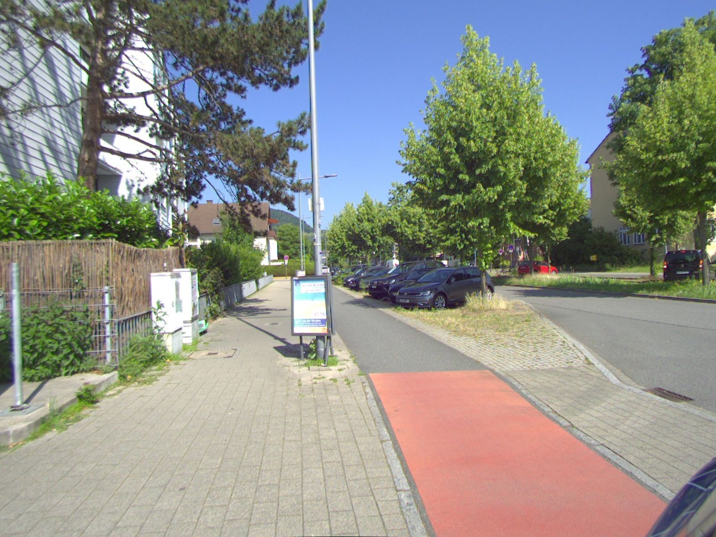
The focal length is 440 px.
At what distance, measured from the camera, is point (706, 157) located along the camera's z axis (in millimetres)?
14708

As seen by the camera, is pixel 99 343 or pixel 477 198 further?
pixel 477 198

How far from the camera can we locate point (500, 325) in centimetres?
1059

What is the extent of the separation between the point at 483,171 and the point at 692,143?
358 inches

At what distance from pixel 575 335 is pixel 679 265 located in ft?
60.7

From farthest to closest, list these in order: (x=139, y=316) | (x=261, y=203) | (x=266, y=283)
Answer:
(x=266, y=283), (x=261, y=203), (x=139, y=316)

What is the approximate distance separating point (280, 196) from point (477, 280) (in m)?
7.78

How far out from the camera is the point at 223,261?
62.0ft

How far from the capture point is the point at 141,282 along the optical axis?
7081mm

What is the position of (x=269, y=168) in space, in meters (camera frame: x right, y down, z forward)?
(-2.17, -2.35, 10.77)

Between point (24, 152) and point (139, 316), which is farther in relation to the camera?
point (24, 152)

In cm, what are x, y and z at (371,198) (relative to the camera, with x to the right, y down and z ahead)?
(107, -538, 3574)

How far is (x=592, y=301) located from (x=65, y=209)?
15285mm

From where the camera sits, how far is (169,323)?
288 inches

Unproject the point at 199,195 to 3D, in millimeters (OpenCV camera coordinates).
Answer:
(-6091, -2703, 16857)

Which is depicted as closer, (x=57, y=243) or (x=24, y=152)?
(x=57, y=243)

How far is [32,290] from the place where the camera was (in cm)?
588

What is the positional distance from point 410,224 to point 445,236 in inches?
475

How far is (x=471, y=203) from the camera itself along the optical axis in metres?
12.9

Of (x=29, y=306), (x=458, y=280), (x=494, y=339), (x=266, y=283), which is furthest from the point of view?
(x=266, y=283)

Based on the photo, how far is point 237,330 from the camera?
34.1 feet

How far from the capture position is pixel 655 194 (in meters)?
15.6

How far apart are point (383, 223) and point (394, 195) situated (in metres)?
1.74
